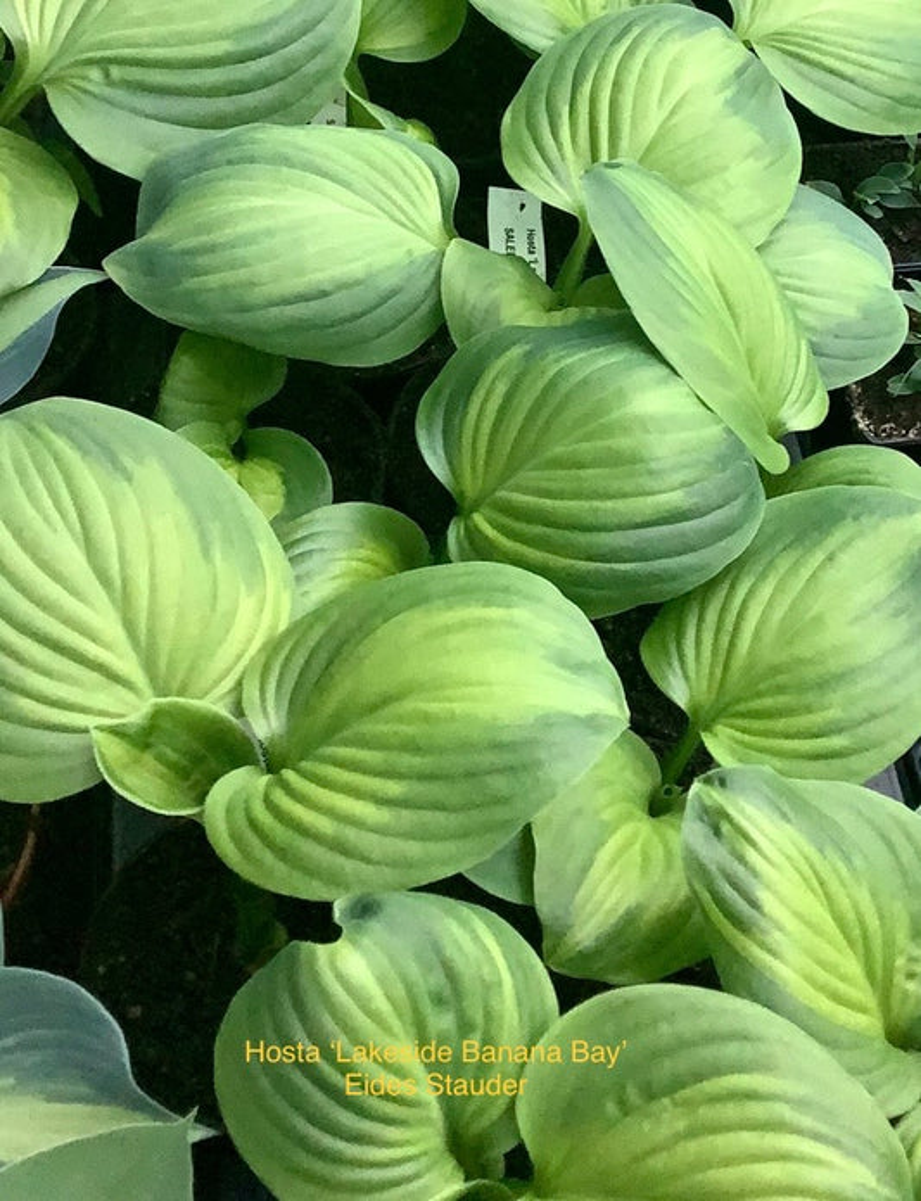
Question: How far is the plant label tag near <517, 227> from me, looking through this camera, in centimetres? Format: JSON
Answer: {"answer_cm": 72.5}

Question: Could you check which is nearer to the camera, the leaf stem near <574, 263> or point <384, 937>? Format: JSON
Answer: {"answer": "point <384, 937>"}

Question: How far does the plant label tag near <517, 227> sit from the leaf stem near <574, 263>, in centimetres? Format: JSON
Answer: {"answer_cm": 6.4}

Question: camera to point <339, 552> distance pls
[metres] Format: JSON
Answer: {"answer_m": 0.605}

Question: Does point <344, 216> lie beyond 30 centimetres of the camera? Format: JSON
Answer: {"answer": true}

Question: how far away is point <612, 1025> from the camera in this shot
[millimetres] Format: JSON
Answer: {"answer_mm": 497}

